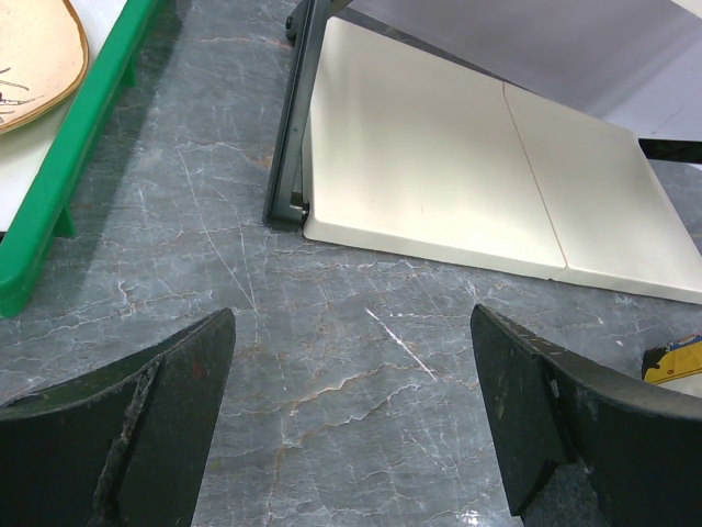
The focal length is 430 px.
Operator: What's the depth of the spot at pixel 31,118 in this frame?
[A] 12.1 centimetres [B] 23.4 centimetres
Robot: B
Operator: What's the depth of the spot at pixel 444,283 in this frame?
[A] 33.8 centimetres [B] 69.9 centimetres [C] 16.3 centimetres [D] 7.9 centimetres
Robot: A
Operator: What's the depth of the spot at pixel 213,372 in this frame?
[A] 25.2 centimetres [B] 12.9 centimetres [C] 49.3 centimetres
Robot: B
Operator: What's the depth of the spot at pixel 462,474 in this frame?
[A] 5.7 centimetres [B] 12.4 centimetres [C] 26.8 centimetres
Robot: C
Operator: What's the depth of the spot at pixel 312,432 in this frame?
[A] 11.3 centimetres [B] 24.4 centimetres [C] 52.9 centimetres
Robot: B
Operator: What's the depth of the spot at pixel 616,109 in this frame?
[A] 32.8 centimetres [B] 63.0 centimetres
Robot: B
